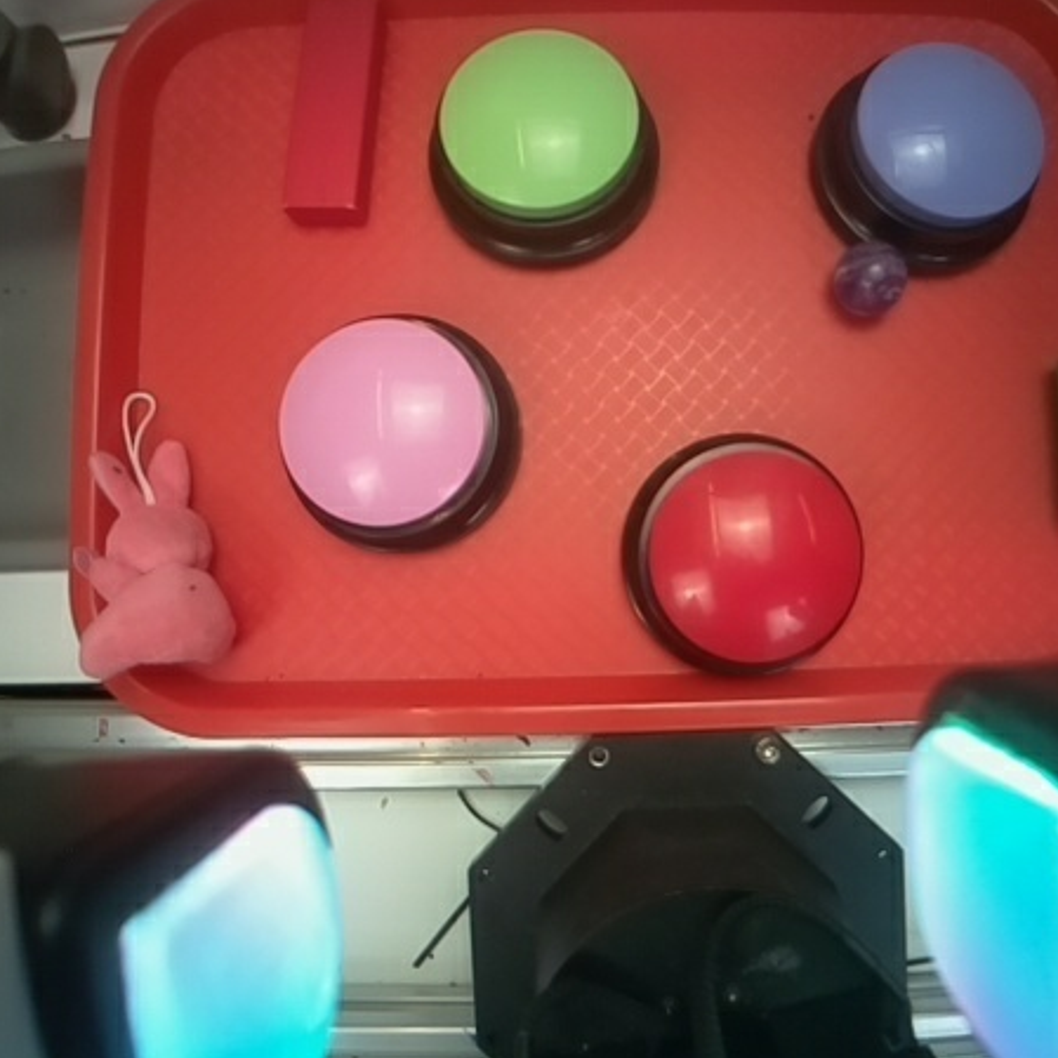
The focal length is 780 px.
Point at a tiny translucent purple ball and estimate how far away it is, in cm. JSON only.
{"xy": [865, 283], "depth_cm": 28.3}
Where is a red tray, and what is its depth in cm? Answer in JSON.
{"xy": [620, 684], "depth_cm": 29.1}
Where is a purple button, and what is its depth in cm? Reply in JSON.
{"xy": [941, 140], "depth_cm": 27.2}
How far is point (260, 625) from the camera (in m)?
0.295
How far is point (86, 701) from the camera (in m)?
0.295
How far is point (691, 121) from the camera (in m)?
0.310
